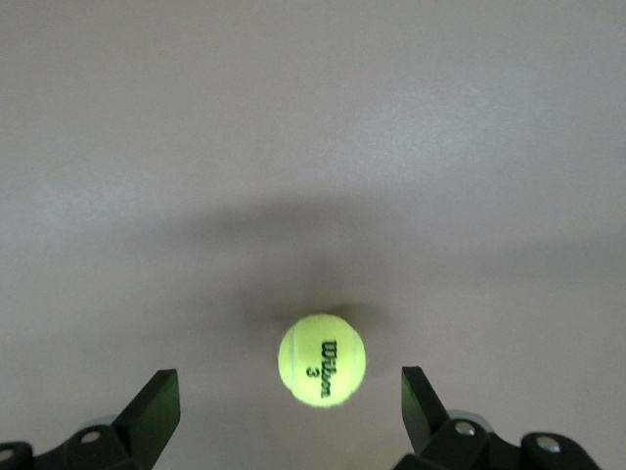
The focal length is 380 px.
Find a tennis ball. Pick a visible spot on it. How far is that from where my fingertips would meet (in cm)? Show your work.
Where the fingertips would meet: at (290, 374), depth: about 16.4 cm
Tennis ball: at (323, 350), depth: about 27.0 cm
Forward = object depth - fingertip depth = 27.0 - 16.4 = 10.6 cm
Right of the fingertips: about 1.6 cm
Down from the fingertips: about 2.1 cm
Straight-line distance = sqrt(forward^2 + right^2 + down^2) = sqrt(10.6^2 + 1.6^2 + 2.1^2) = 10.9 cm
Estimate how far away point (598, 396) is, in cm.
30.7
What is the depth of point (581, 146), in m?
0.280
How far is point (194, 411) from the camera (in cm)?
34.8
